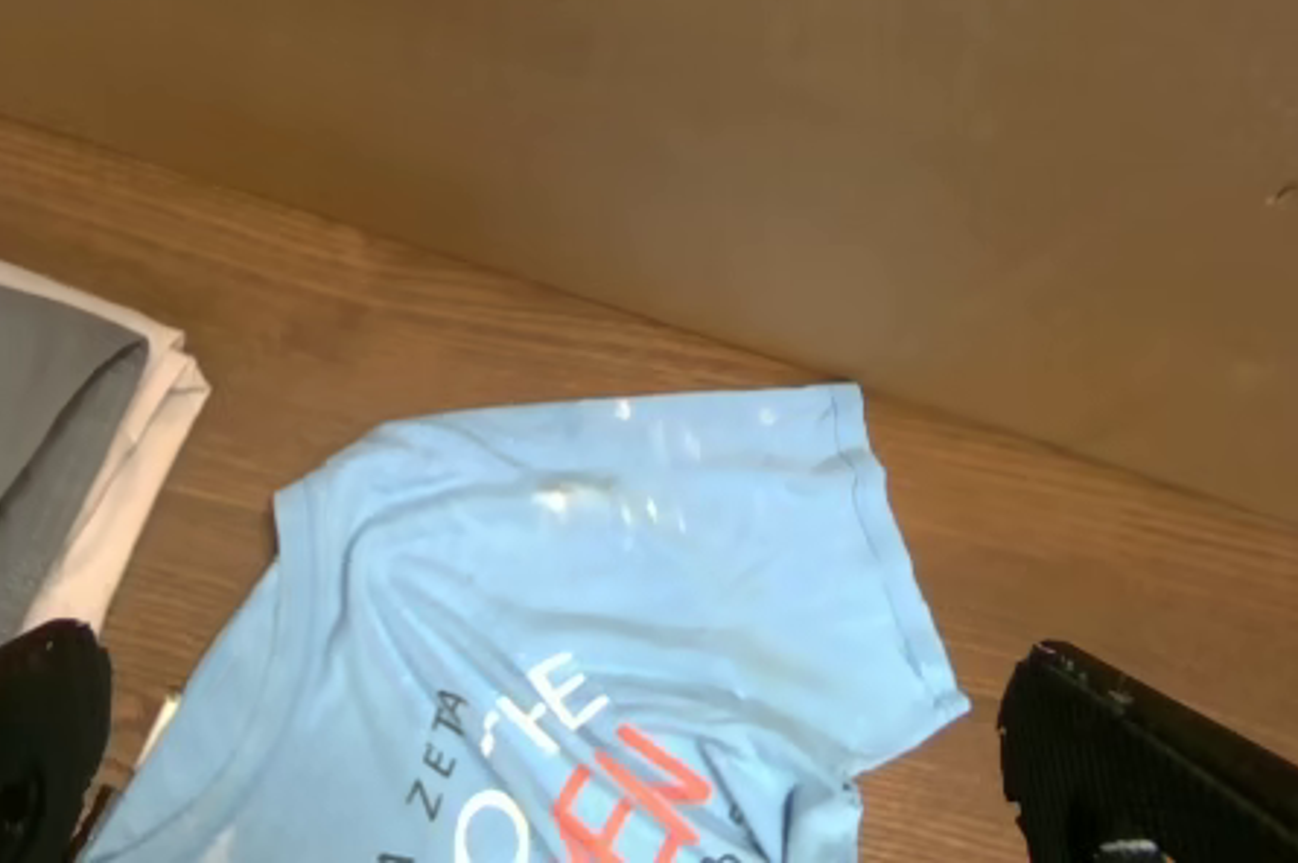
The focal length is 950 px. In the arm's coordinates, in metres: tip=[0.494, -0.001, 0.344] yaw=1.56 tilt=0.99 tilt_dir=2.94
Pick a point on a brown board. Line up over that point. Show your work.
Brown board: at (972, 103)
Where the gripper would land: (321, 810)
Offset right in the picture ≈ 0.188 m
Offset up in the picture ≈ 0.228 m
Picture right, in the arm's axes = (cos(yaw), sin(yaw)) = (cos(1.56), sin(1.56)) = (0.011, 1.000)
Picture up, in the arm's axes = (-sin(yaw), cos(yaw)) = (-1.000, 0.011)
Move = offset right × picture right + offset up × picture up = 0.188 × (0.011, 1.000) + 0.228 × (-1.000, 0.011) = (-0.226, 0.191) m
Goal = tip + move = (0.494, -0.001) + (-0.226, 0.191) = (0.268, 0.190) m
Length of the move = √((-0.226)² + 0.191²) = 0.296 m
Lined up before moving (within 0.02 m)? 0.296 ≥ 0.02, so no
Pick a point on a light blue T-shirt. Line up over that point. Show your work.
Light blue T-shirt: at (576, 654)
Where the gripper would land: (321, 810)
Offset right in the picture ≈ 0.107 m
Offset up in the picture ≈ 0.068 m
Picture right, in the arm's axes = (cos(yaw), sin(yaw)) = (cos(1.56), sin(1.56)) = (0.011, 1.000)
Picture up, in the arm's axes = (-sin(yaw), cos(yaw)) = (-1.000, 0.011)
Move = offset right × picture right + offset up × picture up = 0.107 × (0.011, 1.000) + 0.068 × (-1.000, 0.011) = (-0.067, 0.108) m
Goal = tip + move = (0.494, -0.001) + (-0.067, 0.108) = (0.427, 0.107) m
Length of the move = √((-0.067)² + 0.108²) = 0.127 m
Lined up before moving (within 0.02 m)? 0.127 ≥ 0.02, so no
